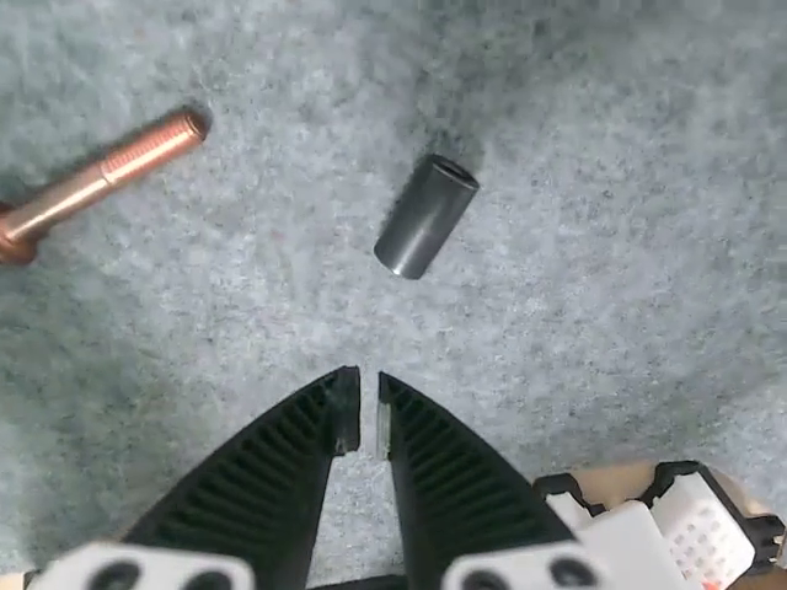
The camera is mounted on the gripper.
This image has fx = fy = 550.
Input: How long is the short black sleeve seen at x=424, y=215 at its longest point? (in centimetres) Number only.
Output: 3.7
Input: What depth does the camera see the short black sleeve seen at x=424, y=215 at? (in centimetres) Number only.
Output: 16.0
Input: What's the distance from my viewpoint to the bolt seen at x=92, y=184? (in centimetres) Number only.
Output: 15.6
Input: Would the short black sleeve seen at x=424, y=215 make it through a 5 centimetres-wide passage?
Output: yes
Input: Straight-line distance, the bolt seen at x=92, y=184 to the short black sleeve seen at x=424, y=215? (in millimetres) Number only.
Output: 94
